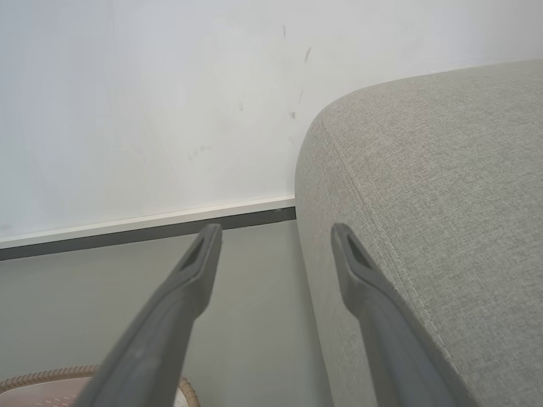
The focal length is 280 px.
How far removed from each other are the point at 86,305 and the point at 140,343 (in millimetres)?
658

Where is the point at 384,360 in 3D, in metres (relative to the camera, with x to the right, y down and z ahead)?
(0.026, 0.036, 0.060)

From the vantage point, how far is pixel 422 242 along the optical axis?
0.501ft

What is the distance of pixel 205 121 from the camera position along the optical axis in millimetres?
512

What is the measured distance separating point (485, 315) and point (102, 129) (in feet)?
1.96

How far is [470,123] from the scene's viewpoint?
0.21 metres

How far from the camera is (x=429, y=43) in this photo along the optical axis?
435 millimetres

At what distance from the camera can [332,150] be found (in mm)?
275

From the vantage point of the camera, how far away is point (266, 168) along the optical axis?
0.57 m

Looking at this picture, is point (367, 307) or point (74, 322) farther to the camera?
point (74, 322)

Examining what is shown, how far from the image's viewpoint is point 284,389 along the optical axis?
39.4 centimetres

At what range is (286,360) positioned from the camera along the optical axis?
42.8 cm

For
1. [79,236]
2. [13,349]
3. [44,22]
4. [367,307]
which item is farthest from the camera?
[79,236]

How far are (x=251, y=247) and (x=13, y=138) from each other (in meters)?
0.49

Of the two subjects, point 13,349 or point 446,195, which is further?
point 13,349

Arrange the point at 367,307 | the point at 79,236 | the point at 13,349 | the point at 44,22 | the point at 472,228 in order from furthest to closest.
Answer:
1. the point at 79,236
2. the point at 13,349
3. the point at 44,22
4. the point at 472,228
5. the point at 367,307

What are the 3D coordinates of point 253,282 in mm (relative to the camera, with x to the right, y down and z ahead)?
(-39, 161, 557)

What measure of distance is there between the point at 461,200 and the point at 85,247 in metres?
0.80

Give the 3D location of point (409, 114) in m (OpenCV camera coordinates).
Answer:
(0.122, -0.079, 0.245)

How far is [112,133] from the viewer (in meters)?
0.52

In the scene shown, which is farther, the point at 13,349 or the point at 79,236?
the point at 79,236

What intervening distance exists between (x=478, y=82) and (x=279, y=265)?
1.450ft

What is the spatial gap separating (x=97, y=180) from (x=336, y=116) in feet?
1.68
